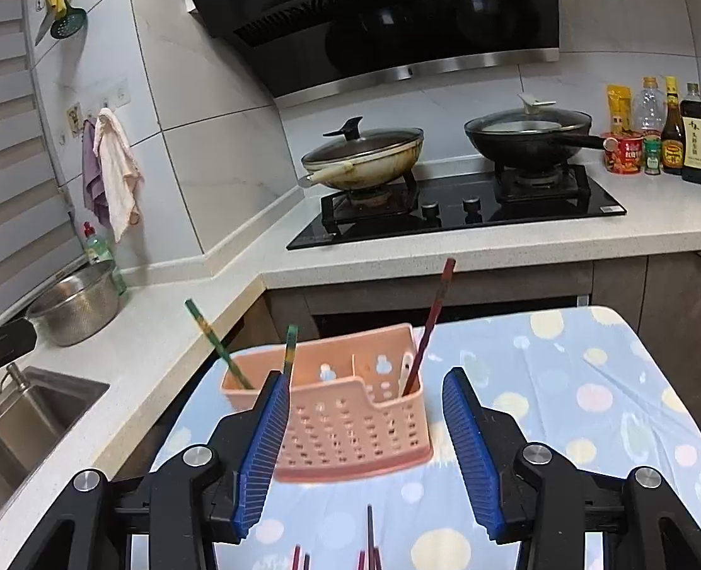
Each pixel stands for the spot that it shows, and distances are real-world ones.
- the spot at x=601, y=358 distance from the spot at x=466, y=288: 12.5 inches
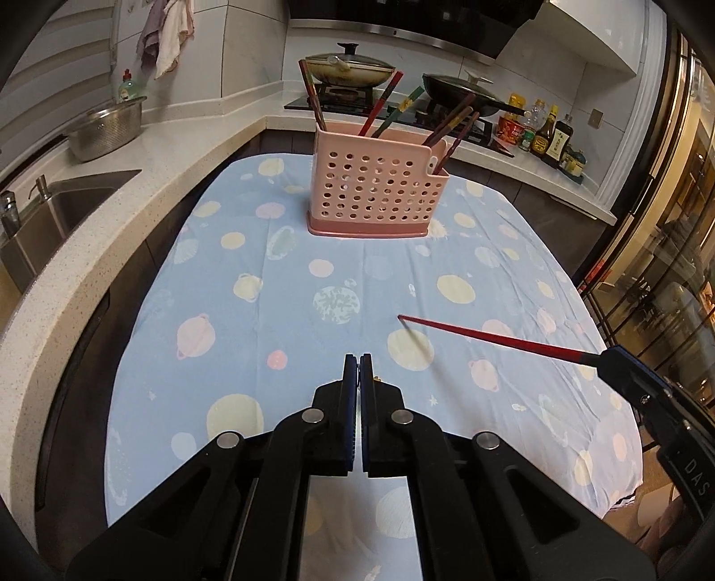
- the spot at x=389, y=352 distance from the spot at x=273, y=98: 39.6 inches
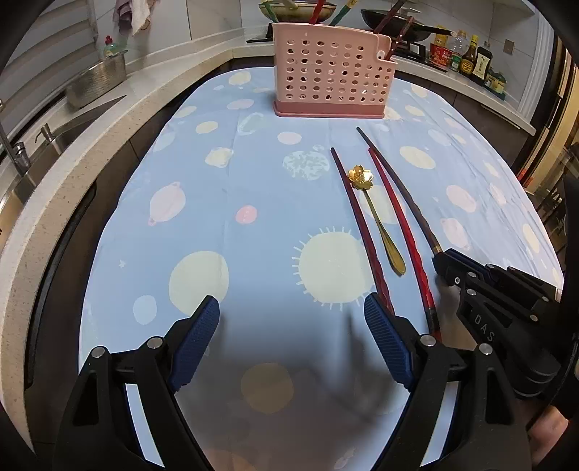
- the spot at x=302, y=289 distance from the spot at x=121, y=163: 12.8 inches
